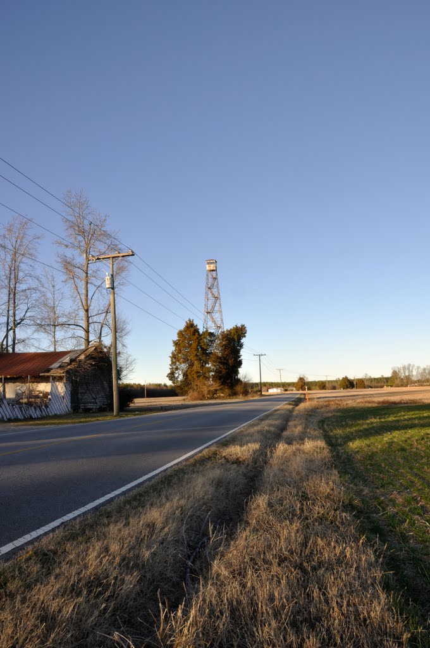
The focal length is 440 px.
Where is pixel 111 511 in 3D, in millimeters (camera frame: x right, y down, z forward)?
(-1155, 2095, 4891)

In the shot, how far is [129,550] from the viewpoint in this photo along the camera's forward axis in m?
3.53

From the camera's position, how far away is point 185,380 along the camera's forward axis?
56.3 meters

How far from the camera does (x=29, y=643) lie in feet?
7.66

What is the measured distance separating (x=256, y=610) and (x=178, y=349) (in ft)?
179

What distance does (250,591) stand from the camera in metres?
2.93

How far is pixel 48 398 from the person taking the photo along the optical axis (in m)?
26.0

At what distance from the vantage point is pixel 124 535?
12.5ft

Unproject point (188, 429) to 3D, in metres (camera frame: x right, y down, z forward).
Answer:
(-0.88, 3.46, 14.31)

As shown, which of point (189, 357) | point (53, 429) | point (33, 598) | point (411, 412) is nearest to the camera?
point (33, 598)

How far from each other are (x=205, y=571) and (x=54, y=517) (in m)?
2.22

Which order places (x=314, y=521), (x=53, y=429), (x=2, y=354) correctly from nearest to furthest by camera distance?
1. (x=314, y=521)
2. (x=53, y=429)
3. (x=2, y=354)

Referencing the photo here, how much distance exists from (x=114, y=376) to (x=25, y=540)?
66.0ft

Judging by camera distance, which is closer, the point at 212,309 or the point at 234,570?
the point at 234,570

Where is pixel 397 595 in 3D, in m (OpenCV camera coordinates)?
(1.29, 1.93, 3.11)

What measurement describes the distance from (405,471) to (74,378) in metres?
24.2

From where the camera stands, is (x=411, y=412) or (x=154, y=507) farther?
(x=411, y=412)

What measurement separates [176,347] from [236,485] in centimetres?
5136

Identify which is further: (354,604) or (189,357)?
(189,357)

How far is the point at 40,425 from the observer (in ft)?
60.2

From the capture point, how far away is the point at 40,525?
4586mm

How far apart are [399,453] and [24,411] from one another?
20.6 metres

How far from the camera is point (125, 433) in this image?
43.4 ft
